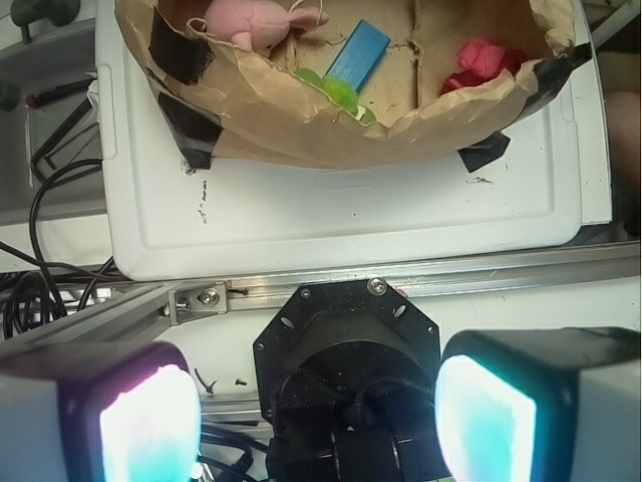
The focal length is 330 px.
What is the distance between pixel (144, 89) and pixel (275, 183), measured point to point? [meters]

0.148 m.

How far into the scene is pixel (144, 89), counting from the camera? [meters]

0.291 m.

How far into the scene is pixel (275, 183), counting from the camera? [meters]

0.291 m.

